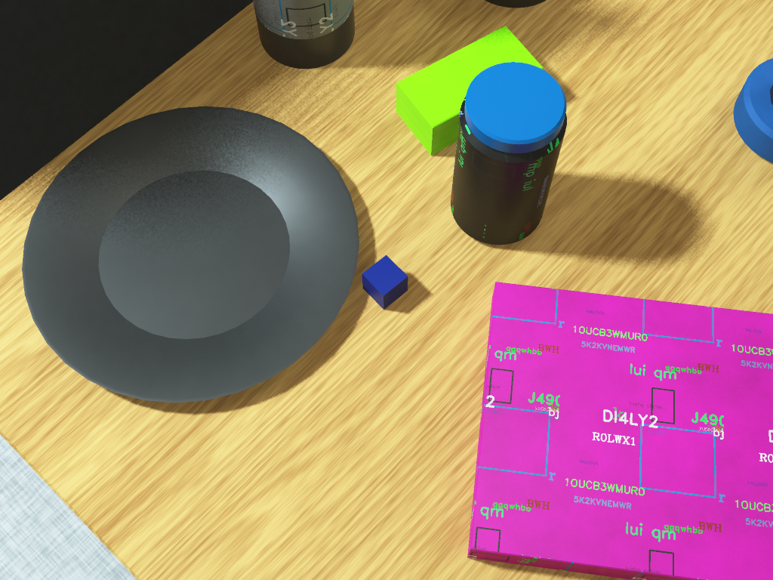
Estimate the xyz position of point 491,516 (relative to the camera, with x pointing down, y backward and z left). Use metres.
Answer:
(0.156, -0.671, -0.073)

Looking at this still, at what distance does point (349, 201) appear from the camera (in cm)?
79.7

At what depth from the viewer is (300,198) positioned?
0.808 meters

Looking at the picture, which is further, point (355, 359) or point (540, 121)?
point (355, 359)

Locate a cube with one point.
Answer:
(385,282)

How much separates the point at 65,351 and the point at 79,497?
0.111 meters

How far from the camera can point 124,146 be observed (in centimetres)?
82.6

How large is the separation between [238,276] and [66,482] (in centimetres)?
20.3

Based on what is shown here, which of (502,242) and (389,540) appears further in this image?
(502,242)

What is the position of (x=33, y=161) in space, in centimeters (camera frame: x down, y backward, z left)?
(-15.1, -114.0, 41.3)

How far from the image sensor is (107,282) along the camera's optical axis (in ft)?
2.561

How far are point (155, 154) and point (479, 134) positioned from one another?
30.1 centimetres

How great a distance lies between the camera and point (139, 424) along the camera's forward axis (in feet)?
2.406

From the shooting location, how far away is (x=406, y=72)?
34.47 inches

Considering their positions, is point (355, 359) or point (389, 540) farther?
point (355, 359)

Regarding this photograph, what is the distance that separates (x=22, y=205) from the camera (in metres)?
0.817

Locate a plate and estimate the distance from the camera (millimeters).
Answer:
[190,254], 792 millimeters

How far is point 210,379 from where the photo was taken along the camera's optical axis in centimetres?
73.3

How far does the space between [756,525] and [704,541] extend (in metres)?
0.039
